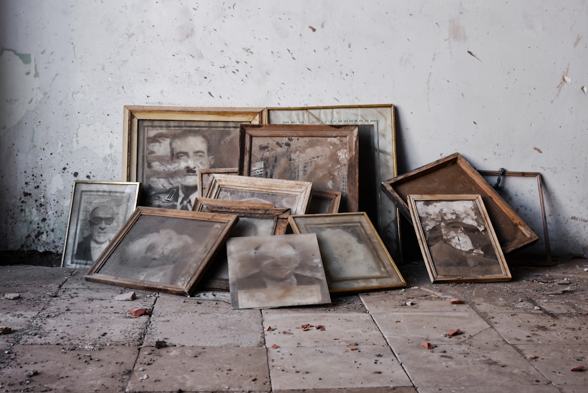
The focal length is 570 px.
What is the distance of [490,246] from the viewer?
3.74m

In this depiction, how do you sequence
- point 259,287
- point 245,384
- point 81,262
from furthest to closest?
point 81,262, point 259,287, point 245,384

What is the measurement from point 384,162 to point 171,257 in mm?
1682

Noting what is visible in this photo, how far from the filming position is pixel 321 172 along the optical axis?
400 centimetres

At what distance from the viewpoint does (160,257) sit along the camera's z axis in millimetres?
3388

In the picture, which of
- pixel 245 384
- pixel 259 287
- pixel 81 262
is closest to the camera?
pixel 245 384

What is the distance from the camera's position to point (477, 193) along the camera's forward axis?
4.04m

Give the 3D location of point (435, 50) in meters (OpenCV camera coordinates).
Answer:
(1.02, -1.06, 4.07)

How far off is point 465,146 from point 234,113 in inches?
67.2

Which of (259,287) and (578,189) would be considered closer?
(259,287)

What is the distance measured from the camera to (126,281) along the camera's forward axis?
3312 mm

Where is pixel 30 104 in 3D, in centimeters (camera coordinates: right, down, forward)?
(-184, -64, 394)

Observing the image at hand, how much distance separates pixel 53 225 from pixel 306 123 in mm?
1947

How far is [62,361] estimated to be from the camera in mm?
2318

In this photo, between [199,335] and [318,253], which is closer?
[199,335]

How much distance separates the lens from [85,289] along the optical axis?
333 centimetres

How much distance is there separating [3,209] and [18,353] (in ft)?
6.32

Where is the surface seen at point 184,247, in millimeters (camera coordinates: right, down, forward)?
(-660, 308, 3404)

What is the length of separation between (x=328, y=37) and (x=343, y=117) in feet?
1.88

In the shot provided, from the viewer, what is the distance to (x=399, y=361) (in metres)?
2.40

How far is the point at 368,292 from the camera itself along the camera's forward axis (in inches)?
133

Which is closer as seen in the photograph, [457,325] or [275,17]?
[457,325]

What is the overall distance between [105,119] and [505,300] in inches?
114
